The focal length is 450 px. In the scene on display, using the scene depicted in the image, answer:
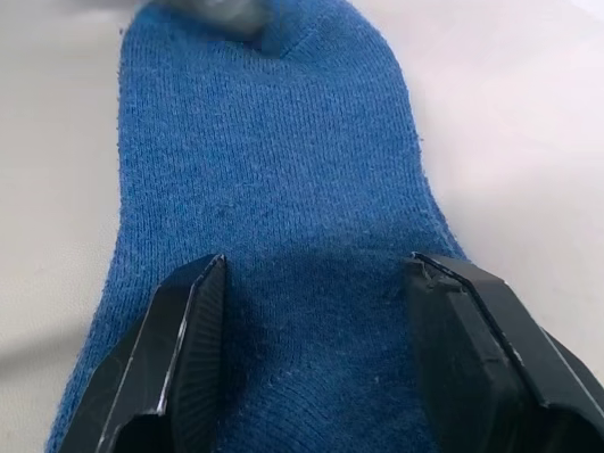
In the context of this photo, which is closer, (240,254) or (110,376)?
(110,376)

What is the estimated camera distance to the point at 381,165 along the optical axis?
0.385 ft

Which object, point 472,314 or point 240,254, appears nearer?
point 472,314

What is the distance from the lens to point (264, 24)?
0.134 metres

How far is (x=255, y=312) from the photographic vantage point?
9.5 cm

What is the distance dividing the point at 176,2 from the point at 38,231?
0.081 metres

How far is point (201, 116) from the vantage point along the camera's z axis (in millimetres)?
120

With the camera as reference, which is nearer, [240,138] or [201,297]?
[201,297]

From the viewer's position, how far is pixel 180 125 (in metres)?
0.118

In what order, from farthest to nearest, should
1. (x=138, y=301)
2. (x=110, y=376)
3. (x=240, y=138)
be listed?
(x=240, y=138) > (x=138, y=301) > (x=110, y=376)

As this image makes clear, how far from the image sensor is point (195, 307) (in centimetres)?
7.3

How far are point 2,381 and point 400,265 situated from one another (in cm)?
8.5

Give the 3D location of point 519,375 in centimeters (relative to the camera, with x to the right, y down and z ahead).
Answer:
(2.9, 2.0, 6.3)

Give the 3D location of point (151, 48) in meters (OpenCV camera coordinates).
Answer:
(-0.044, -0.052, 0.129)

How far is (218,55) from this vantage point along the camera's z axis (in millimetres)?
132

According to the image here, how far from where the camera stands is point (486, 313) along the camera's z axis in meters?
0.071

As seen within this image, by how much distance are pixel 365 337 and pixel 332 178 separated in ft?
0.134

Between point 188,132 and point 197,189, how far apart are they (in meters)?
0.018

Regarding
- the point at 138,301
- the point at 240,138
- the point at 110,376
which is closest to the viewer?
the point at 110,376

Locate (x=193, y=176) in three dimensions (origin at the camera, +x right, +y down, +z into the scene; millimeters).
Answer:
(-27, -12, 111)

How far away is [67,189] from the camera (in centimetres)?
10.4

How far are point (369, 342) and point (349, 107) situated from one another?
0.065 metres

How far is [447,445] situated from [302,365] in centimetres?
3.0
